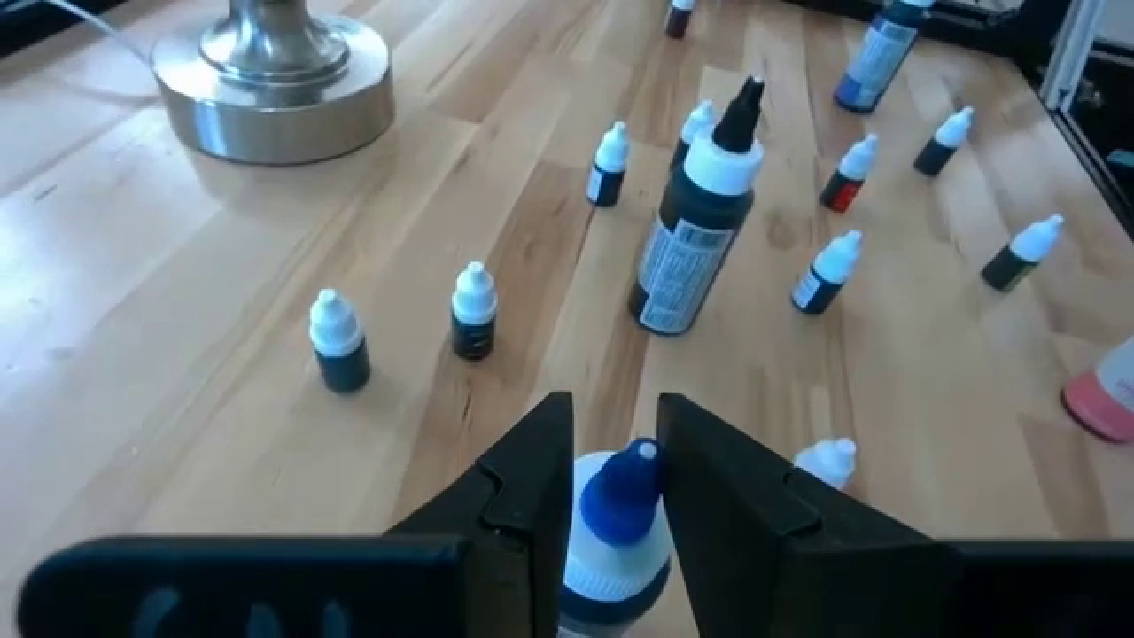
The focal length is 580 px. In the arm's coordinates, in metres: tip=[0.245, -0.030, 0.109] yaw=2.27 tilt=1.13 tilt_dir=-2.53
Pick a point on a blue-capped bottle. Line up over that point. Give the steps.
Blue-capped bottle: at (615, 518)
Going straight down, the gripper lands at: (609, 457)
Gap right in the image: about -0.001 m
Gap up in the image: about -0.016 m
Image right, in the arm's axes = (cos(yaw), sin(yaw)) = (cos(2.27), sin(2.27)) = (-0.644, 0.765)
Image up, in the arm's axes = (-sin(yaw), cos(yaw)) = (-0.765, -0.644)
Move = gap right * image right + gap up * image up = -0.001 * (-0.644, 0.765) + (-0.016) * (-0.765, -0.644) = (0.013, 0.010) m
New position = tip + move = (0.245, -0.030) + (0.013, 0.010) = (0.258, -0.020) m
Length of the move = sqrt(0.013^2 + 0.010^2) = 0.016 m
Lined up already (within 0.02 m)? 0.016 < 0.02, so yes
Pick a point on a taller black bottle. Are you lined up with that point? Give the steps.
Taller black bottle: at (702, 222)
Going straight down, the gripper lands at: (609, 457)
Gap right in the image: about 0.049 m
Gap up in the image: about 0.125 m
Image right, in the arm's axes = (cos(yaw), sin(yaw)) = (cos(2.27), sin(2.27)) = (-0.644, 0.765)
Image up, in the arm's axes = (-sin(yaw), cos(yaw)) = (-0.765, -0.644)
Move = gap right * image right + gap up * image up = 0.049 * (-0.644, 0.765) + 0.125 * (-0.765, -0.644) = (-0.127, -0.043) m
New position = tip + move = (0.245, -0.030) + (-0.127, -0.043) = (0.118, -0.073) m
Length of the move = sqrt((-0.127)^2 + (-0.043)^2) = 0.134 m
Lined up (within 0.02 m)? 0.134 >= 0.02, so no
